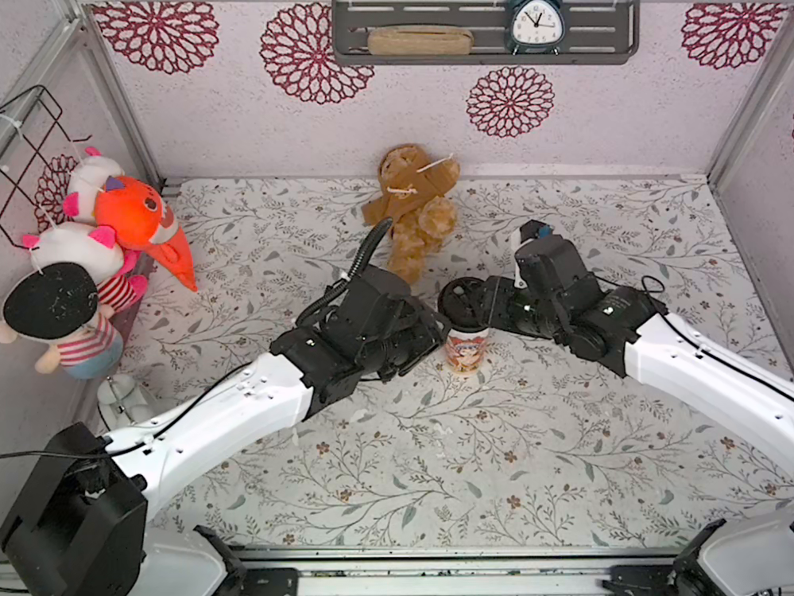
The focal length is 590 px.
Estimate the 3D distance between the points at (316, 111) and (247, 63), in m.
0.16
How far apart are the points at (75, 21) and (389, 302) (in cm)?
73.6
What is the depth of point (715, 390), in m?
0.51
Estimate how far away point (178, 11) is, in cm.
99.5
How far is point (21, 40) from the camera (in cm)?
85.8
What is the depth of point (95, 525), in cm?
41.0
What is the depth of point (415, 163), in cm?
113.0
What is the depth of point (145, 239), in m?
0.91
